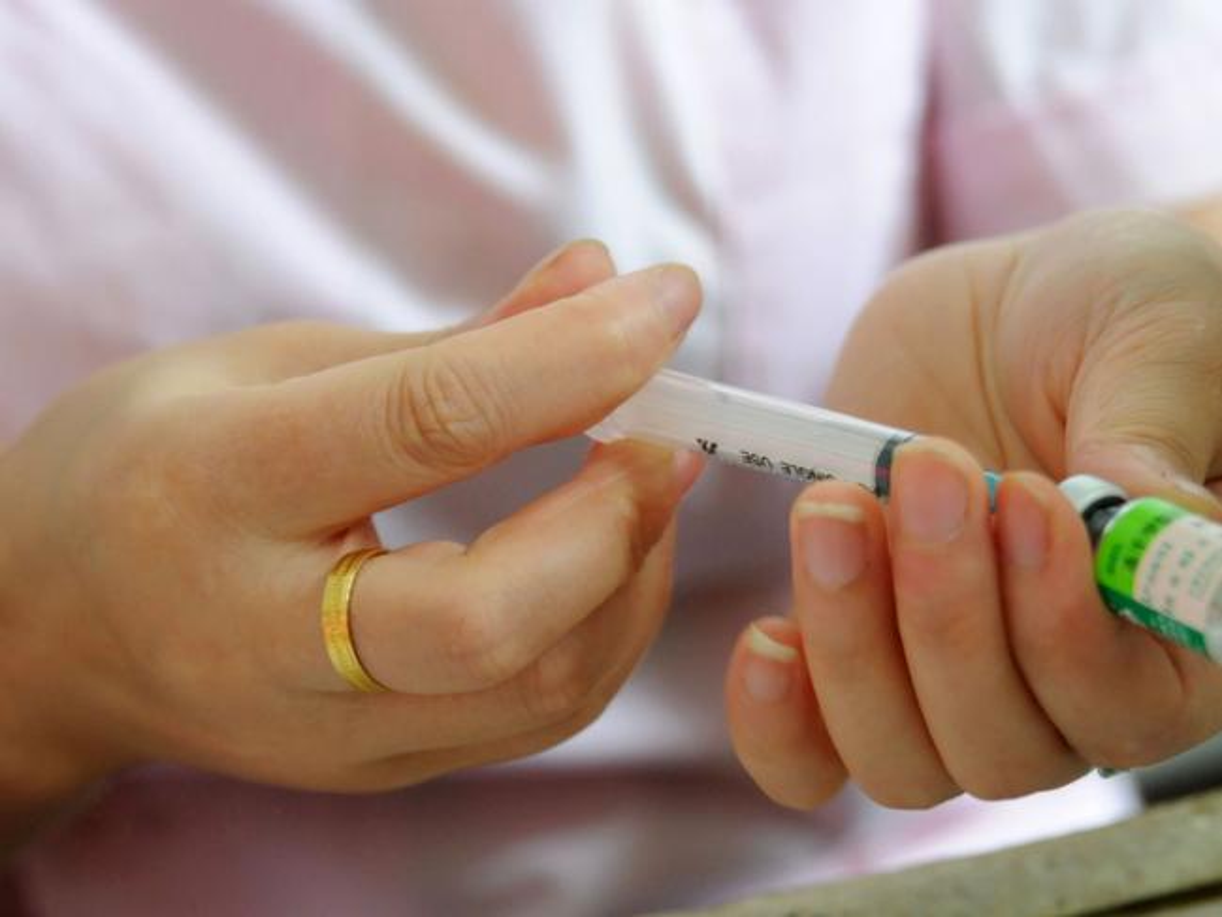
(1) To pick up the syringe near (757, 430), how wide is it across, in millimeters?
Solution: 11mm
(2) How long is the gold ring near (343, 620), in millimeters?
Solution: 19mm
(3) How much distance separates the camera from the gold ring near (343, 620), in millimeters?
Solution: 316mm
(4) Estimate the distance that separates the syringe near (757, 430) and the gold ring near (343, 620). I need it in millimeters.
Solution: 67mm
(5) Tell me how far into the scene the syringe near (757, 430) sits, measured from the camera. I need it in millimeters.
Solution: 330mm
